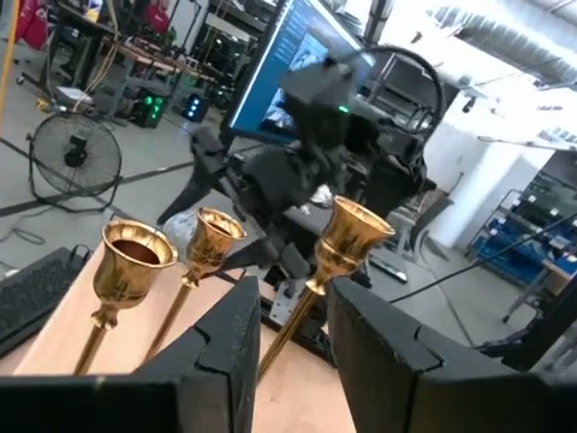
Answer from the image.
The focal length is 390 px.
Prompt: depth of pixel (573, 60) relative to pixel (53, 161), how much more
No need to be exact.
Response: 1.9 m

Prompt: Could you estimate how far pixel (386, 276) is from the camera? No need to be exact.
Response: 1.3 m

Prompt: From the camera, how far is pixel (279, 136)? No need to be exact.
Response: 1.2 m

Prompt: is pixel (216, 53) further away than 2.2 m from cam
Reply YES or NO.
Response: YES

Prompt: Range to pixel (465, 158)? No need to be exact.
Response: 5.4 m

